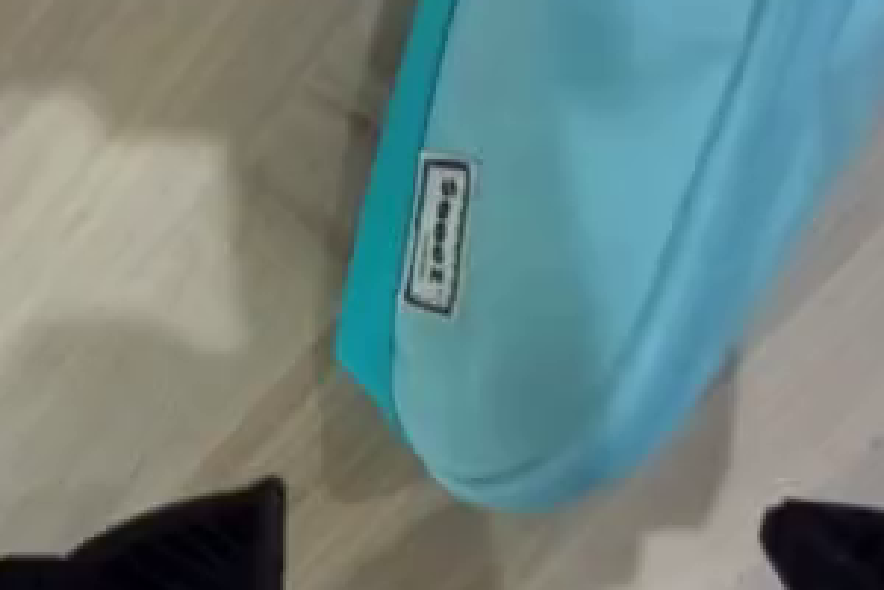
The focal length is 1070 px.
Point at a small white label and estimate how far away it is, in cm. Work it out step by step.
Location: (449, 175)
Edge pixels: (430, 309), (448, 157)
Span in pixels = √((448 - 430)² + (309 - 157)²) = 153 px
True span ≈ 3.3 cm
Depth = focal length × true span / span in pixels = 1070 × 3.3 / 153 = 23.1 cm
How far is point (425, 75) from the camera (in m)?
0.251
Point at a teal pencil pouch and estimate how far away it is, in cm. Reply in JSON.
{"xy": [652, 63], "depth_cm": 19.1}
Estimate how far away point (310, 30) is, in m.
0.260
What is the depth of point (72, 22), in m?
0.255
